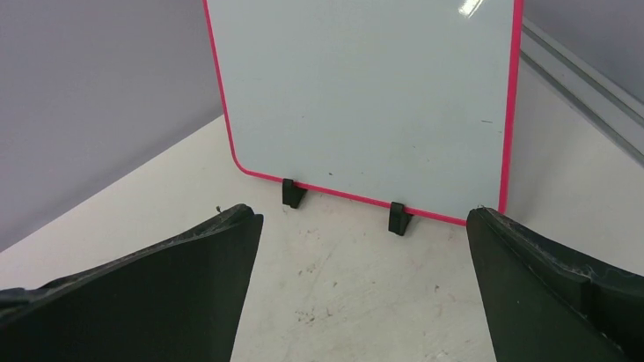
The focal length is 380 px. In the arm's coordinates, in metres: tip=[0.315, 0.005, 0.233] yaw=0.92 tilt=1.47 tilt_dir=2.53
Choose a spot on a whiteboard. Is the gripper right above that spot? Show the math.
Whiteboard: at (366, 47)
Spot straight below the gripper: (463, 326)
Offset right in the picture ≈ -0.035 m
Offset up in the picture ≈ 0.214 m
Picture right, in the arm's axes = (cos(yaw), sin(yaw)) = (cos(0.92), sin(0.92)) = (0.606, 0.796)
Picture up, in the arm's axes = (-sin(yaw), cos(yaw)) = (-0.796, 0.606)
Move = offset right × picture right + offset up × picture up = -0.035 × (0.606, 0.796) + 0.214 × (-0.796, 0.606) = (-0.192, 0.102) m
New position = tip + move = (0.315, 0.005) + (-0.192, 0.102) = (0.123, 0.107) m
Length of the move = √((-0.192)² + 0.102²) = 0.217 m
Lined up (within 0.02 m)? 0.217 ≥ 0.02, so no
